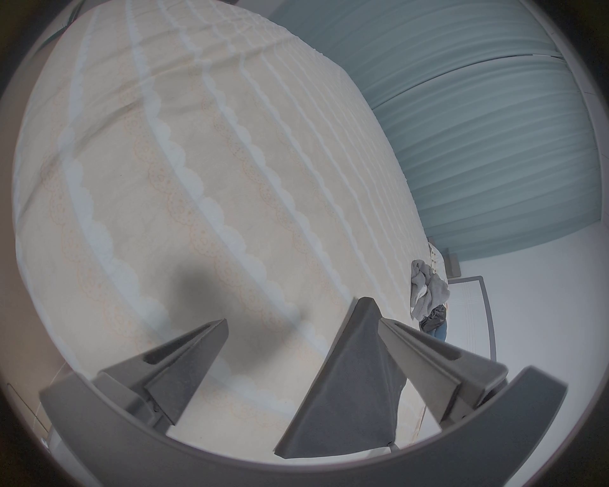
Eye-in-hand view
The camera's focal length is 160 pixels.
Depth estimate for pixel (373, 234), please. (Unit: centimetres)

31.8 centimetres

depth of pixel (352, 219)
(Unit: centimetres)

26.5 centimetres

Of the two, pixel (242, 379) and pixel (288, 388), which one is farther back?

Pixel (288, 388)

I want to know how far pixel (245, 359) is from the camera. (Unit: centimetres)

10.8 centimetres

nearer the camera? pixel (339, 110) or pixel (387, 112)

Pixel (339, 110)

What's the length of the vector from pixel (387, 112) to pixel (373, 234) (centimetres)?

135.5 centimetres

